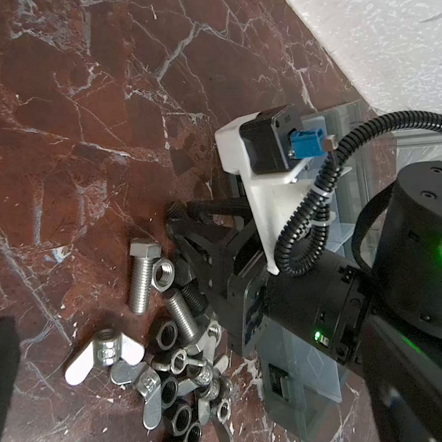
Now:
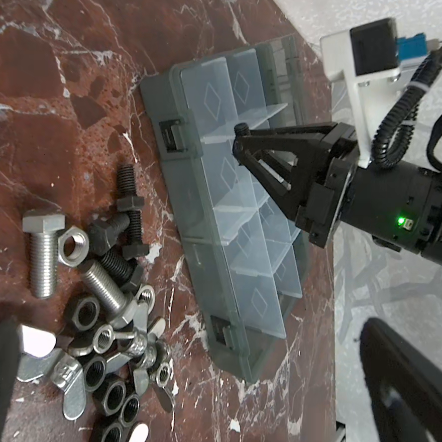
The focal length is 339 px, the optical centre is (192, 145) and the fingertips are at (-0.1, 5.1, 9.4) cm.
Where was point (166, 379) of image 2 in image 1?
[226, 416]
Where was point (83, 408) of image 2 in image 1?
[158, 421]
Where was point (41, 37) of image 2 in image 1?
[154, 102]
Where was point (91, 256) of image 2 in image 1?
[174, 285]
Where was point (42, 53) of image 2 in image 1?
[154, 114]
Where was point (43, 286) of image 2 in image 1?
[138, 303]
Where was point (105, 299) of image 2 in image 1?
[182, 326]
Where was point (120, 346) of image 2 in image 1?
[190, 373]
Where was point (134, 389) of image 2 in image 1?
[197, 418]
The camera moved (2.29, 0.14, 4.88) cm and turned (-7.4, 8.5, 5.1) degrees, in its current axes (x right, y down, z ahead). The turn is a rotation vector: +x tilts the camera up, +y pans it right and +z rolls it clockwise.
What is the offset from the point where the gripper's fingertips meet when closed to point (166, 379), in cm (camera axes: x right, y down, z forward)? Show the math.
Same point in image 1: (226, 416)
Lens distortion: small
With the camera's turn undone = (226, 416) rotated by (7.4, -8.5, -5.1) degrees = (195, 347)
Disparity in y = 347 - 379 = -32 px
Pixels from centre = 347 - 145 = 202 px
Depth = (focal length * move down - pixels from centre * move ahead) / disparity = (339 * 0.14 - 202 * 4.88) / (-32) = (47.46 - 985.76) / (-32) = -938.3 / (-32) = 29.3 cm
Right of the camera ≈ -2.3 cm
Down from the camera ≈ 19.0 cm
From the fingertips = (right, down, depth) - fingertips = (-2.3, 19.0, 29.3) - (-0.1, 5.1, 9.4) = (-2.2, 13.9, 19.9) cm
Is that point where the fingertips would close? no
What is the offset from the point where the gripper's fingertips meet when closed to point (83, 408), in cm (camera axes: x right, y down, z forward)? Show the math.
Same point in image 1: (158, 421)
Lens distortion: small
With the camera's turn undone = (158, 421) rotated by (7.4, -8.5, -5.1) degrees = (133, 363)
Disparity in x = 133 - 83 = 50 px
Pixels from centre = 133 - 192 = -59 px
Depth = (focal length * move right - pixels from centre * move ahead) / disparity = (339 * 2.29 - (-59) * 4.88) / 50 = (776.31 - (-287.92)) / 50 = 1064.23 / 50 = 21.3 cm
Right of the camera ≈ -6.9 cm
Down from the camera ≈ 15.5 cm
From the fingertips = (right, down, depth) - fingertips = (-6.9, 15.5, 21.3) - (-0.1, 5.1, 9.4) = (-6.8, 10.4, 11.9) cm
Is that point where the fingertips would close? no
